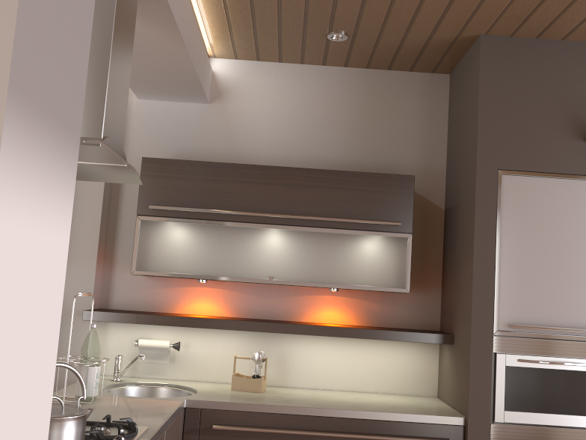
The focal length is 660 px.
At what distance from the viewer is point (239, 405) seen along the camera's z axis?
3.01 m

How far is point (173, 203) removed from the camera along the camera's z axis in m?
3.35

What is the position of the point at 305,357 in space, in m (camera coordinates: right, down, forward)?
(0.07, 0.74, 3.59)

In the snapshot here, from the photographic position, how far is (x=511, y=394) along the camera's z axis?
2996mm

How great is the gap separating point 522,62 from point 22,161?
260 cm

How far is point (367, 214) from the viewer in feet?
11.0

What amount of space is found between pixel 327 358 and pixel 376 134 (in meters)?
1.27

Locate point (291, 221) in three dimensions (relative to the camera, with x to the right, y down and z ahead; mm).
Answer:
(-6, 5, 3348)

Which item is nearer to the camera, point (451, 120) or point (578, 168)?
point (578, 168)

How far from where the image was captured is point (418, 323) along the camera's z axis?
11.9 feet

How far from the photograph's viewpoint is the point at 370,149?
12.2ft

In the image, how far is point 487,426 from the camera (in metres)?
2.98

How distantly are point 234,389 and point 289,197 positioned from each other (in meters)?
1.01

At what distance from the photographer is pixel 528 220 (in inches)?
121

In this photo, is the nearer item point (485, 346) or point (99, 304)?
point (485, 346)

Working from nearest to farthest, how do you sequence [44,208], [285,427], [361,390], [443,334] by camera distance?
[44,208], [285,427], [443,334], [361,390]

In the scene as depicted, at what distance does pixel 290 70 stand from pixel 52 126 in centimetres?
255

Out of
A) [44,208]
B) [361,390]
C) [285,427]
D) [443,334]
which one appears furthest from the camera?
[361,390]

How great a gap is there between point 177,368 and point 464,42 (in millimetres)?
2253

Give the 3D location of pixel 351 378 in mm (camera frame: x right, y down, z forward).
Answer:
(316, 850, 3582)

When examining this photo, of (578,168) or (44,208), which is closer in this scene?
(44,208)

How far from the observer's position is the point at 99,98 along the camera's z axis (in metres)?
1.96

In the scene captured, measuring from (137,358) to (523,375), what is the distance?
1845mm
